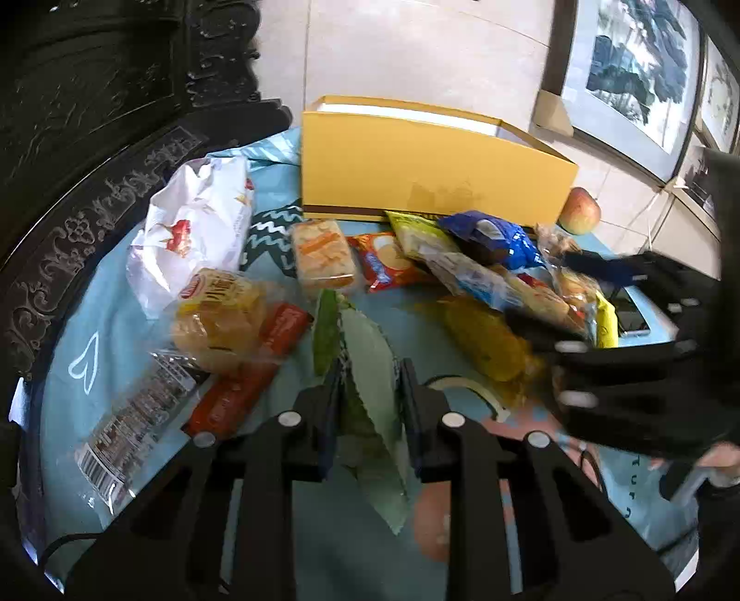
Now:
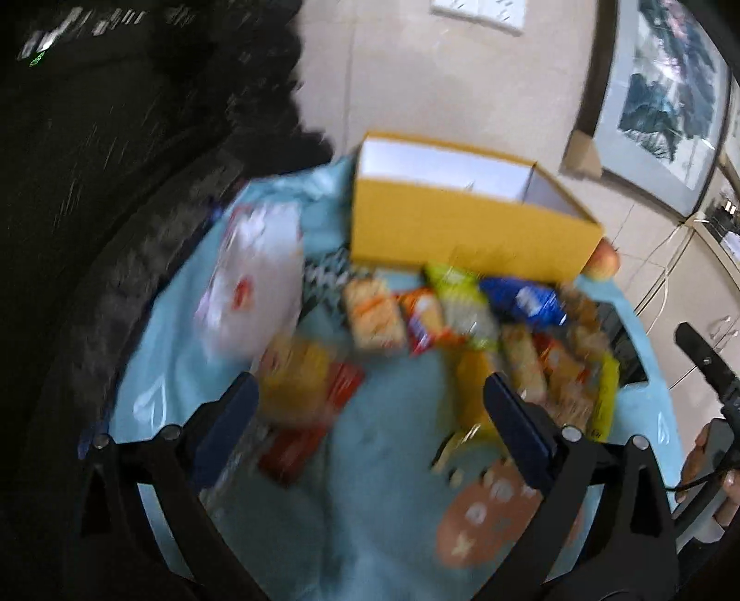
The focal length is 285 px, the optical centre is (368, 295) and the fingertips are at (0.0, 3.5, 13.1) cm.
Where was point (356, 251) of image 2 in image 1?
[307, 198]
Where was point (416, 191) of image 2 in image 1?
[367, 122]
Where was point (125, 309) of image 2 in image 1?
[69, 259]
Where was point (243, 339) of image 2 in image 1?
[179, 282]
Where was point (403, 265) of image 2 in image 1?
[361, 214]
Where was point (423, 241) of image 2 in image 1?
[379, 182]
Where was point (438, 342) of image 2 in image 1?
[400, 279]
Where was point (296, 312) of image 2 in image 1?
[237, 253]
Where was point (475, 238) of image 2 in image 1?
[435, 176]
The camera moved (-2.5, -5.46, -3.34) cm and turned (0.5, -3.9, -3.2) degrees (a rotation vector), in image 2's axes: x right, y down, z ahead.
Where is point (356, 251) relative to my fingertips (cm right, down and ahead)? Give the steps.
Same point in image 1: (307, 198)
Lens distortion: too large to triangulate
Depth ≈ 32.5 cm
Right of the camera = (x - centre x) · depth / focal length = (356 - 368) · 32.5 / 285 = -1.4 cm
Down from the camera = (y - centre y) · depth / focal length = (251 - 295) · 32.5 / 285 = -5.0 cm
Offset = (right, down, depth) - fingertips = (-1.4, -5.0, 32.5) - (0.0, 3.5, 13.1) = (-1.4, -8.5, 19.4) cm
Would closing now pinch that exact spot? no
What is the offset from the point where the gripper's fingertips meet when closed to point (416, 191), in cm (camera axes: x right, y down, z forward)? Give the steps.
Same point in image 1: (367, 122)
Lens distortion: too large to triangulate
Depth ≈ 26.4 cm
Right of the camera ≈ 4.6 cm
Down from the camera ≈ -10.1 cm
Offset = (right, down, depth) - fingertips = (4.6, -10.1, 26.4) - (0.0, 3.5, 13.1) = (4.6, -13.6, 13.3) cm
Would closing now pinch that exact spot? no
